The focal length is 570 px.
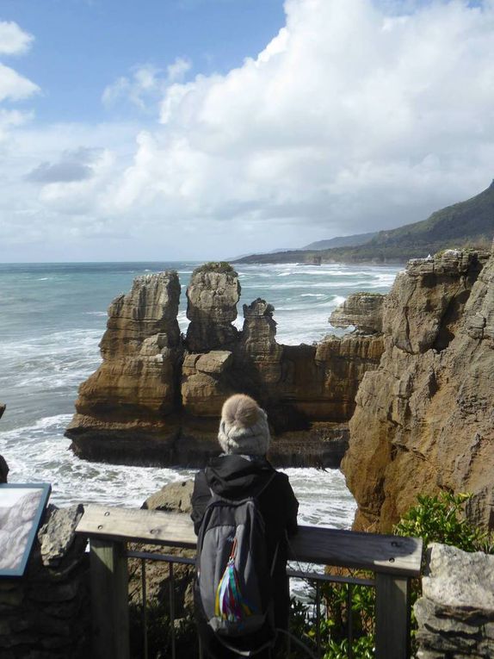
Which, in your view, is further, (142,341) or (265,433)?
(142,341)

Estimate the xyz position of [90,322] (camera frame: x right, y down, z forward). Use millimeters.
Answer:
(-11914, -525, 43531)

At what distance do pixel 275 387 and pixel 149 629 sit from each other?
15449mm

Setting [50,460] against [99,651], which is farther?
[50,460]

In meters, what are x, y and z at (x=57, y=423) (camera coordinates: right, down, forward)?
(-6.79, 3.36, 20.42)

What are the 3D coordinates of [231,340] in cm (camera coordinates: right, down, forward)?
(-52, 39, 1975)

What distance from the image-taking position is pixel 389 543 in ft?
8.98

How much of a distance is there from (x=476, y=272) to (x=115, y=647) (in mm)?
6843

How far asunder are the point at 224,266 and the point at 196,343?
3.44 meters

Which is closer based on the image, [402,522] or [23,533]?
[23,533]

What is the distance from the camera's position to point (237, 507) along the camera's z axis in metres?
2.54

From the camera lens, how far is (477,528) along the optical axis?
483cm

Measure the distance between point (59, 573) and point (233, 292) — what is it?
17220mm

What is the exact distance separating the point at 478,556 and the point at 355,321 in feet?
56.6

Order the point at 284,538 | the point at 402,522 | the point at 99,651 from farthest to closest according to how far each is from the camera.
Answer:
the point at 402,522
the point at 99,651
the point at 284,538

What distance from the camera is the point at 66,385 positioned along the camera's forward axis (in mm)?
24312

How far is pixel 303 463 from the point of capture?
17703 millimetres

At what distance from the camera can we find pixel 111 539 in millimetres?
3061

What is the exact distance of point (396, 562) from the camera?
2.66 m

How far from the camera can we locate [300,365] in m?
19.1

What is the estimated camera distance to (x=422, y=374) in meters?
7.77

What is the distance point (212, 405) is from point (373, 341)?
5.57 meters

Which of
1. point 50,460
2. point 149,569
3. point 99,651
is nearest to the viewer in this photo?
point 99,651
